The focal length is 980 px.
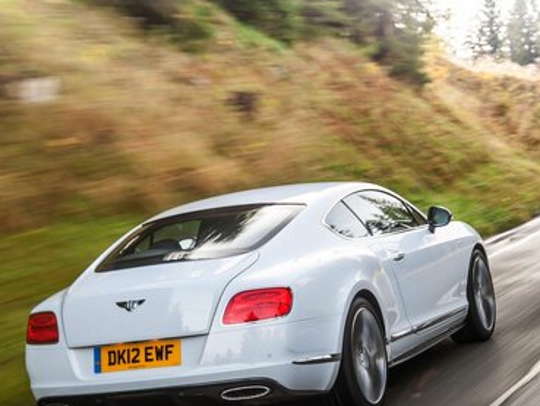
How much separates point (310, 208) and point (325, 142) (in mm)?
12726

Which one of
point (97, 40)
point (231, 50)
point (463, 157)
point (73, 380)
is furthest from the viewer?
point (463, 157)

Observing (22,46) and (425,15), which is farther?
(425,15)

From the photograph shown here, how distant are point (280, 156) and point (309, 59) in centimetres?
593

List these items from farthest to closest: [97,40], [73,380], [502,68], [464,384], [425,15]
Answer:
[502,68] → [425,15] → [97,40] → [464,384] → [73,380]

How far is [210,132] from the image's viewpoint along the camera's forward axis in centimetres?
1536

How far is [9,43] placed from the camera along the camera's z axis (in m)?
13.1

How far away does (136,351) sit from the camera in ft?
17.1

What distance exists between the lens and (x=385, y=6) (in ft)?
84.7

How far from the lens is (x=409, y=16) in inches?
1061

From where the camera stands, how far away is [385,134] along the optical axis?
21342mm

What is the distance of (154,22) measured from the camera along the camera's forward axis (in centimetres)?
1750

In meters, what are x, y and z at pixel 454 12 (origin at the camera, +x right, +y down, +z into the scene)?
(6.41, -6.61, 33.89)

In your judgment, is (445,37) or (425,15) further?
(445,37)

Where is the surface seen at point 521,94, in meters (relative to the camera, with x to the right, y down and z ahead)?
(8.48, -3.66, 32.68)

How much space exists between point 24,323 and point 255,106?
30.1 ft

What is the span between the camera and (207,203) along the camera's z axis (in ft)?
21.9

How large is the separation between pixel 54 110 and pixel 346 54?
11884 millimetres

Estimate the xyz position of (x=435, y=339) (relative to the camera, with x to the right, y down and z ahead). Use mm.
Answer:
(1192, 981, 6975)

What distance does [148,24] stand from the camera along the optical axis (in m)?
17.4

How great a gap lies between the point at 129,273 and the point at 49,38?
359 inches

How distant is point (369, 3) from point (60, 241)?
54.2 feet

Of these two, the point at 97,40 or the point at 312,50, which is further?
the point at 312,50
